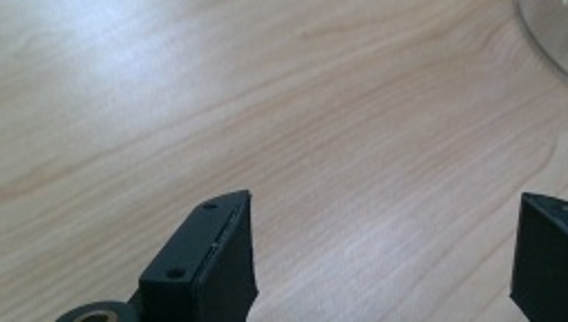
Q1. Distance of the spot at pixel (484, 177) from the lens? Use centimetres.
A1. Approx. 15.0cm.

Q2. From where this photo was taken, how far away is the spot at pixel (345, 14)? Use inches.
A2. Approx. 8.0in.

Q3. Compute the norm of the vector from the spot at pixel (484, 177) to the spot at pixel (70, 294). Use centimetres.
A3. Approx. 12.5cm.

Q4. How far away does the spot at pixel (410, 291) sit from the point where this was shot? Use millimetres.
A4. Approx. 127mm.

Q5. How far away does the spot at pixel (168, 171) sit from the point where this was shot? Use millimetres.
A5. Approx. 155mm.

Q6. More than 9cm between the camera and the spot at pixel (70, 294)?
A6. Yes.

